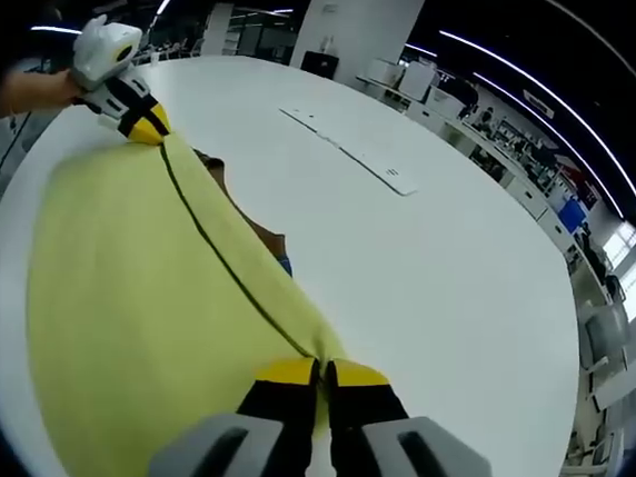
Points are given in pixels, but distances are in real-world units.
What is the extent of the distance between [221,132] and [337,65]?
262.6cm

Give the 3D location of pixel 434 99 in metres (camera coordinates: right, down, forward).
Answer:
(1.065, -1.305, 1.708)

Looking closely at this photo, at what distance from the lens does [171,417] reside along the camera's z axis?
0.255 feet

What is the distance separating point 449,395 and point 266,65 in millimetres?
1438

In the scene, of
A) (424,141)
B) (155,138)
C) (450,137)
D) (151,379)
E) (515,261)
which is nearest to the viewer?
(151,379)

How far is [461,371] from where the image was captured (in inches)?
5.26

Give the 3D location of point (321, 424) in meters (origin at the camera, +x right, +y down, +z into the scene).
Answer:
(0.002, 0.096, 0.094)

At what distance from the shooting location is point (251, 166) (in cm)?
23.8

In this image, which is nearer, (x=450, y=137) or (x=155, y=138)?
(x=155, y=138)

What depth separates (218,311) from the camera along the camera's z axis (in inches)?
5.07

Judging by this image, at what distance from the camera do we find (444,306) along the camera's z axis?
0.176m

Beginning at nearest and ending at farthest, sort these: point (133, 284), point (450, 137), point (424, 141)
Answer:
1. point (133, 284)
2. point (424, 141)
3. point (450, 137)

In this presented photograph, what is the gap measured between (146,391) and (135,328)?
0.128ft

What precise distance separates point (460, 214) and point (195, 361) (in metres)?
0.370

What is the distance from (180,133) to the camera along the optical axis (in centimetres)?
25.7

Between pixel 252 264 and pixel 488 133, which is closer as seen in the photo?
pixel 252 264

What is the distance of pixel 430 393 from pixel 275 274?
0.133 meters

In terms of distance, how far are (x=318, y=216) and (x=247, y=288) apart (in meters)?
0.094

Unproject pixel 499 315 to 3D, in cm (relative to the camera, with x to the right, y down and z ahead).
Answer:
(19.6, 7.9, 18.7)

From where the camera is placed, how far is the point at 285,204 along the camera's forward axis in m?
0.208

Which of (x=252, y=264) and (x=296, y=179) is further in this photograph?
(x=296, y=179)

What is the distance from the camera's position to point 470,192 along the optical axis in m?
0.404

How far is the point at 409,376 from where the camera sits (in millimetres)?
125
